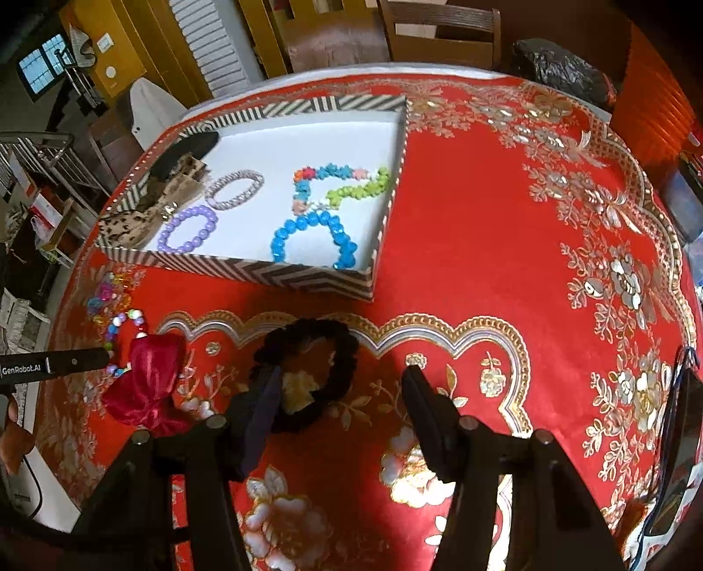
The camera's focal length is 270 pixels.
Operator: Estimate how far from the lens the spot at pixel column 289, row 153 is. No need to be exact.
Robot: 254 millimeters
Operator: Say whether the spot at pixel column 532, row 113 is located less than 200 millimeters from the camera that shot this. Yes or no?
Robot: no
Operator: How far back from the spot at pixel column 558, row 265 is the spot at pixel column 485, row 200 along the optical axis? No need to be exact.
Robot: 35 millimeters
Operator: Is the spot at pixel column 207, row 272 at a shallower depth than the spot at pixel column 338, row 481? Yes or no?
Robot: no
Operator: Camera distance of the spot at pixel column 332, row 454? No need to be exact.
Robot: 132 millimeters
